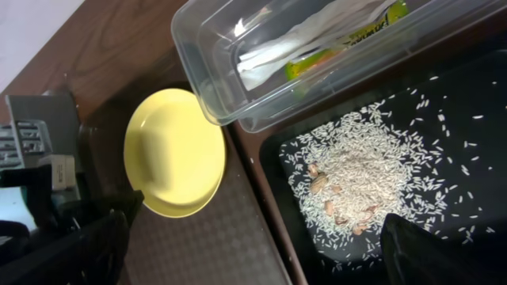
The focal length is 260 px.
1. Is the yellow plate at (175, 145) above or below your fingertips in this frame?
Above
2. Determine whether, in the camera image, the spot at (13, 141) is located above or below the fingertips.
Above
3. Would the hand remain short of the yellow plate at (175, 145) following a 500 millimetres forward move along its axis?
No
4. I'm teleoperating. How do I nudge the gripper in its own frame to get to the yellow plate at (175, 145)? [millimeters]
Left by 115 millimetres, then down by 94 millimetres, then forward by 275 millimetres
